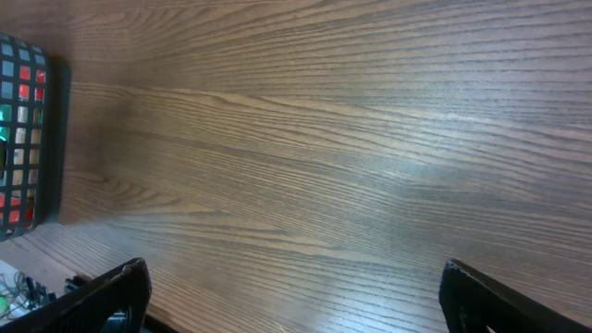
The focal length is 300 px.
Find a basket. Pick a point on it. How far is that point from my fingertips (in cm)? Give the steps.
Where the fingertips would meet: pixel (292, 275), depth ≈ 9.5 cm
Basket: pixel (31, 86), depth ≈ 51.3 cm
Forward = object depth − fingertip depth = 51.3 − 9.5 = 41.8 cm
Right of the fingertips ≈ -45.1 cm
Down from the fingertips ≈ -17.1 cm
Straight-line distance = √(forward² + right² + down²) = √(41.8² + (-45.1)² + (-17.1)²) = 63.8 cm
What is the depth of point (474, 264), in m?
0.29
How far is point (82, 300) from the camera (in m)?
0.07
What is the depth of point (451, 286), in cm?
8.8
